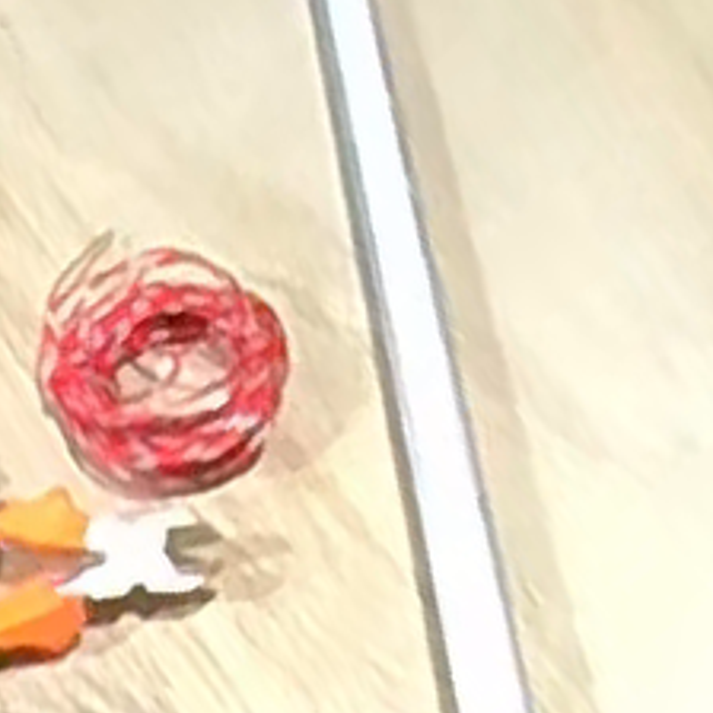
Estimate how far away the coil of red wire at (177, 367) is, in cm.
70.3
